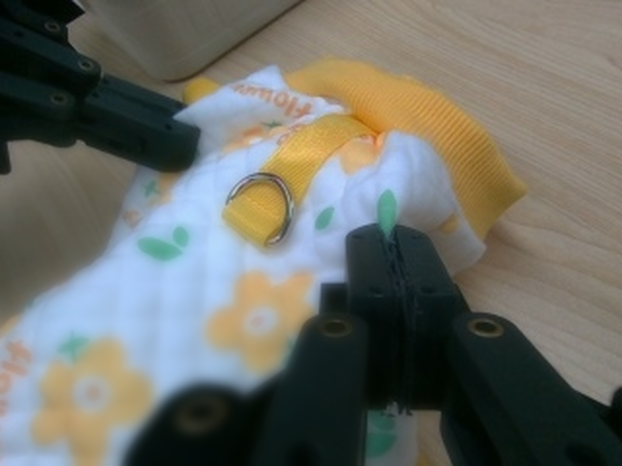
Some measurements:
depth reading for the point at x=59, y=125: 156 millimeters.
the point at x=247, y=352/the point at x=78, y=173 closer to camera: The point at x=247, y=352.
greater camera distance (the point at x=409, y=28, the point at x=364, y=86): The point at x=409, y=28.
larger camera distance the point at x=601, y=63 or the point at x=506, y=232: The point at x=601, y=63.
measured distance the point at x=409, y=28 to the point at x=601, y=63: 114 millimeters.
